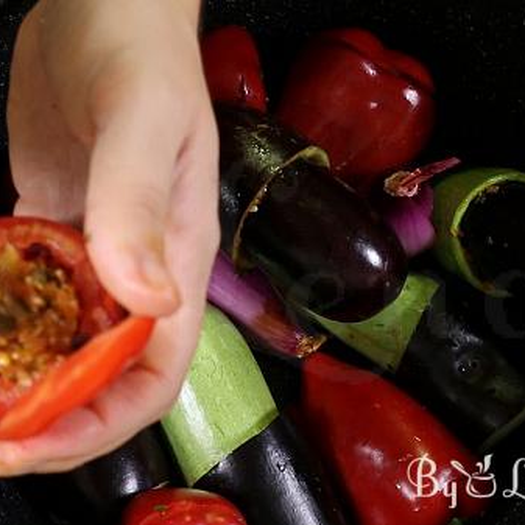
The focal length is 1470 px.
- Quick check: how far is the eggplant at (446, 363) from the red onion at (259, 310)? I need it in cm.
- Around 8.0 cm, point to point.
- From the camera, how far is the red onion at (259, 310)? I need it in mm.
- Depth: 621 mm.
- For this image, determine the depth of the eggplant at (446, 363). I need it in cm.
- Approximately 60.3 cm.
